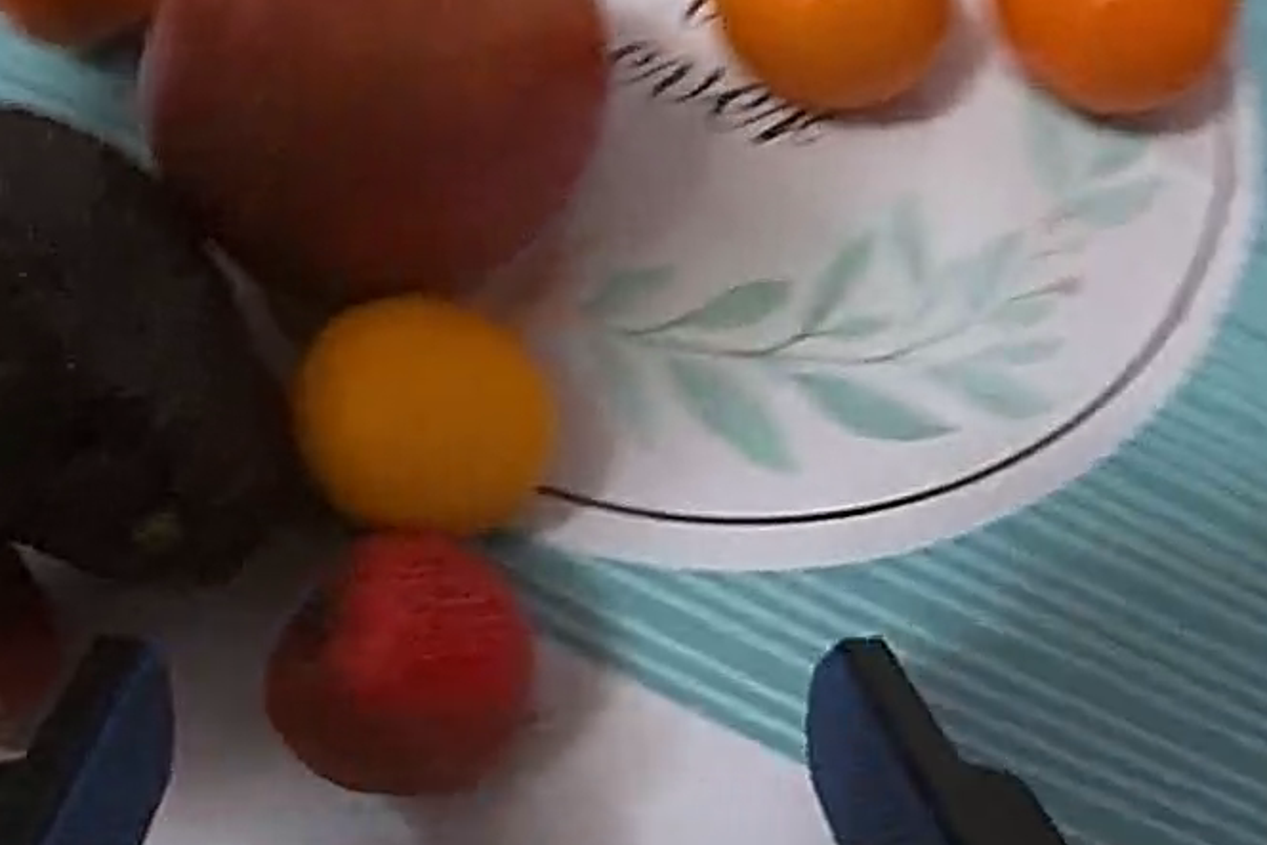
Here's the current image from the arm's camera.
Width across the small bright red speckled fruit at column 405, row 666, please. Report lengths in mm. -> Approx. 32 mm
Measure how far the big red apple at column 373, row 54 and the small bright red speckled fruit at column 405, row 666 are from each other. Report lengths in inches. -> Approx. 2.9 in
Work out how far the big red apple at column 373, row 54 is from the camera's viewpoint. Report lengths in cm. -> Approx. 13.9 cm
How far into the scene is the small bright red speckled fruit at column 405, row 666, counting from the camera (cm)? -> Approx. 13.1 cm
